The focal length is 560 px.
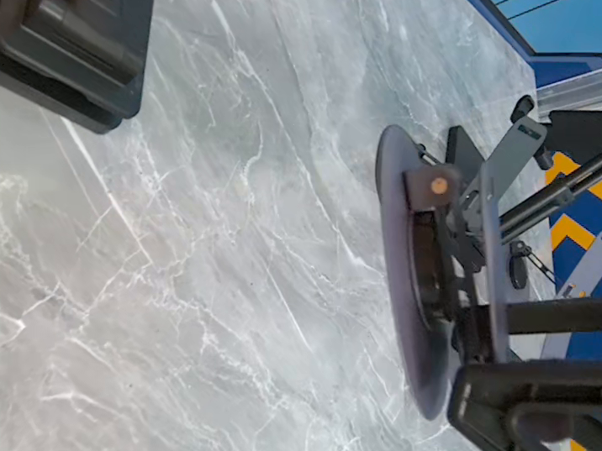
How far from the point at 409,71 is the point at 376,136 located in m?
0.089

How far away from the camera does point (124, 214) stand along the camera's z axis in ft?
0.822

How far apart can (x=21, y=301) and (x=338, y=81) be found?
27.9 cm

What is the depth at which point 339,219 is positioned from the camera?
39.2cm

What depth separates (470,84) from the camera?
2.026 feet

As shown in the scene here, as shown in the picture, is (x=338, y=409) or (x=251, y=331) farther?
(x=338, y=409)

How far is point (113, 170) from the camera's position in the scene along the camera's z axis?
0.815 ft

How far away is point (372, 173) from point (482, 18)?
327 millimetres

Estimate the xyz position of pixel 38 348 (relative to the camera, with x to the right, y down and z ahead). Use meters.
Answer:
(-0.105, 0.046, 0.208)

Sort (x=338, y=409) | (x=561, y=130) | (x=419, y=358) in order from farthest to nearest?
(x=561, y=130), (x=419, y=358), (x=338, y=409)

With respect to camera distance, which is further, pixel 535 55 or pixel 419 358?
pixel 535 55

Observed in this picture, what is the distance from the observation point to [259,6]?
1.161 feet

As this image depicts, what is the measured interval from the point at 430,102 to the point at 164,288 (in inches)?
13.69

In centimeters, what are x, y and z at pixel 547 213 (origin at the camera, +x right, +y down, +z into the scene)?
(19.2, -0.8, 50.4)

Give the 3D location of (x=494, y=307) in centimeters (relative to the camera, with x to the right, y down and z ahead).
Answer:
(6.4, 2.7, 21.1)

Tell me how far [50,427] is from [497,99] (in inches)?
23.31

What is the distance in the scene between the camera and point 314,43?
1.306ft

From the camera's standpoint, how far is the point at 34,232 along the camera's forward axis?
214 mm

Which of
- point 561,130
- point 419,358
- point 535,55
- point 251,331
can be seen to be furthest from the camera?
point 535,55

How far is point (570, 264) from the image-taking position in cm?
79.3

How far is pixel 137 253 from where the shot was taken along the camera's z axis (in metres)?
0.253

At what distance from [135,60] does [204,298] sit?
116 millimetres

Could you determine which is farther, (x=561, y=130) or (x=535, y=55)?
(x=535, y=55)
